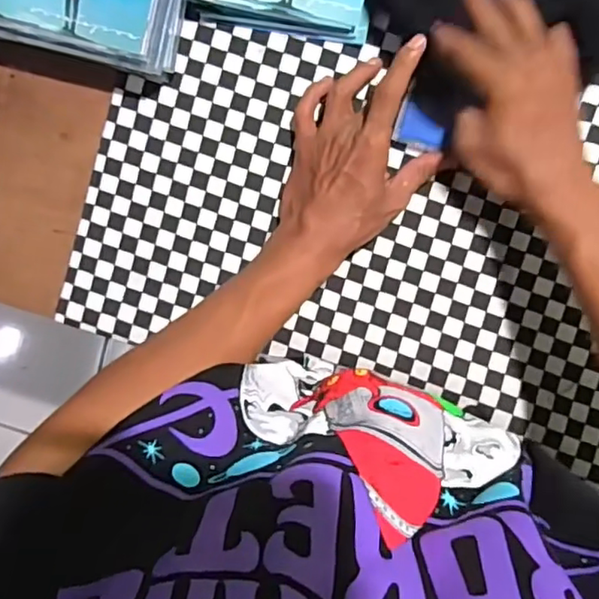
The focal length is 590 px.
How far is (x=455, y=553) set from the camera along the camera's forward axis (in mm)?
237

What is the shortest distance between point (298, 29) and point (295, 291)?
0.676 ft

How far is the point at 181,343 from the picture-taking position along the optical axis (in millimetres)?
366

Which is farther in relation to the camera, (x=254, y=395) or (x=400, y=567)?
(x=254, y=395)

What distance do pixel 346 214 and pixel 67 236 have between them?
9.35 inches

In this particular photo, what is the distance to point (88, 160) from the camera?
1.582 feet

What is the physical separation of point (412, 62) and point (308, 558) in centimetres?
30.9

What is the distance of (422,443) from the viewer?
12.02 inches

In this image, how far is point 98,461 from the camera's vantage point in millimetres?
261

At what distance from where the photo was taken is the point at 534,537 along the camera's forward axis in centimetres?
24.2

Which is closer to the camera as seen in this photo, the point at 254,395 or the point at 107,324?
the point at 254,395

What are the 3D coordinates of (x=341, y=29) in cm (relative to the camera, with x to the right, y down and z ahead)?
(3.2, -20.4, 42.5)

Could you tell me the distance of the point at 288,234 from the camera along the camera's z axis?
42.7cm

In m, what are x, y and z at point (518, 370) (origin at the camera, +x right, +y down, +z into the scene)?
(0.173, 0.054, 0.460)

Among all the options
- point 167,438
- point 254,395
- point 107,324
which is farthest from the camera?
point 107,324

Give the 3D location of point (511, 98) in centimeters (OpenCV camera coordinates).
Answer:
(13.7, -13.0, 36.1)

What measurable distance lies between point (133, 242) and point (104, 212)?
0.035 metres

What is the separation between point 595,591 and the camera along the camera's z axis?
25.3 centimetres

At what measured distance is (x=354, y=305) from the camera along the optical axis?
47.3 cm

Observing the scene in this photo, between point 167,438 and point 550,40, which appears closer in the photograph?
point 167,438

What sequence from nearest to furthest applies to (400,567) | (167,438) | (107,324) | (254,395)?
(400,567)
(167,438)
(254,395)
(107,324)

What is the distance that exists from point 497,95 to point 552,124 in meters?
0.040

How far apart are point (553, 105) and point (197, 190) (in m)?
0.273
